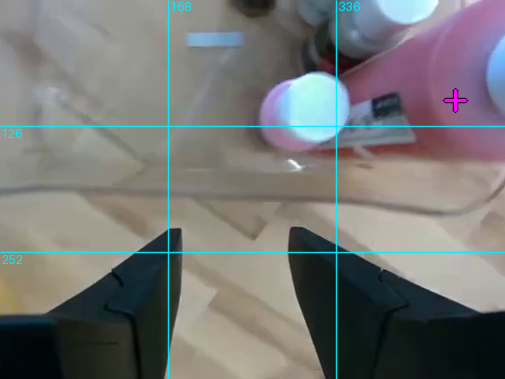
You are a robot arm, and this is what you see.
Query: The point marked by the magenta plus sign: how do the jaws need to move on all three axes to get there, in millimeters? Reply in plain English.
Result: 60 mm to the right, 45 mm up and 4 mm forward.
